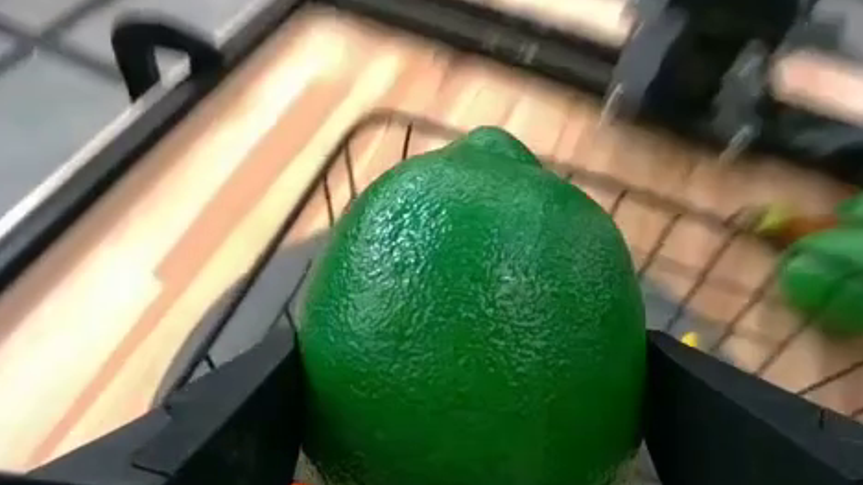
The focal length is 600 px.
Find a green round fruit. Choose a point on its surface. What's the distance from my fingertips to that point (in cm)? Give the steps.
Where the fingertips would meet: pixel (483, 360), depth ≈ 11.0 cm
Green round fruit: pixel (471, 343), depth ≈ 8.3 cm
Ahead = object depth − fingertip depth = 8.3 − 11.0 = -2.7 cm
Right of the fingertips ≈ -0.4 cm
Down from the fingertips ≈ -0.7 cm
Straight-line distance = √(ahead² + right² + down²) = √((-2.7)² + (-0.4)² + (-0.7)²) = 2.8 cm
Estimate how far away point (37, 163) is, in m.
1.517
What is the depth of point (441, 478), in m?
0.082
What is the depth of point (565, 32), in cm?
55.9
